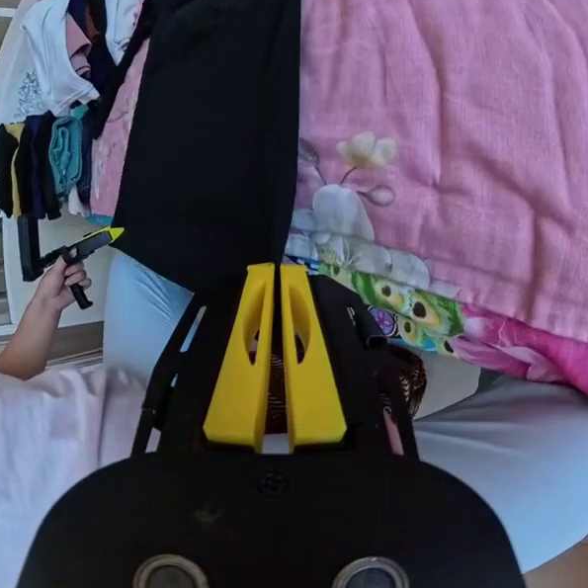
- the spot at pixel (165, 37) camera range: 264 millimeters.
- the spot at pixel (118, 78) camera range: 442 millimeters.
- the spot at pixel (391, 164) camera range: 148 millimeters.
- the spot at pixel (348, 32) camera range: 142 millimeters.
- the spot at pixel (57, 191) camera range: 576 millimeters.
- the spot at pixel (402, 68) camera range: 128 millimeters.
